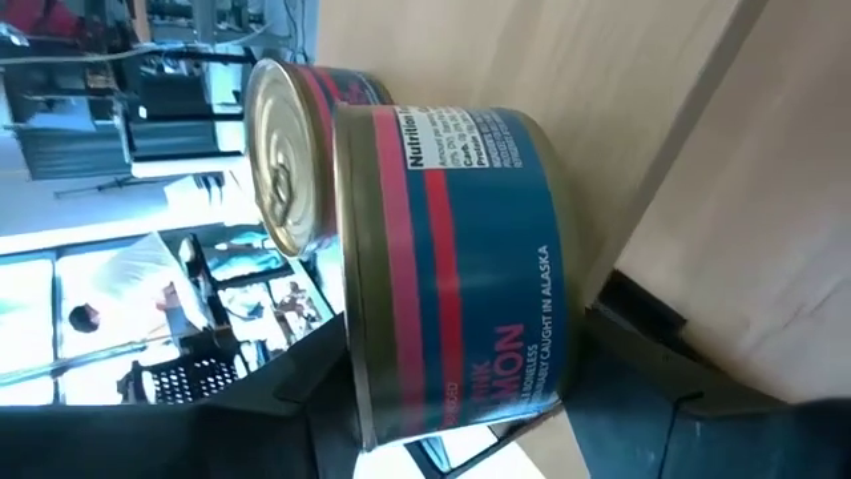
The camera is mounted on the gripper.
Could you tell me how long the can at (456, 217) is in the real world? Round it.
7 cm
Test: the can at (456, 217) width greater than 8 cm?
nope
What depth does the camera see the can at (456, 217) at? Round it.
8 cm
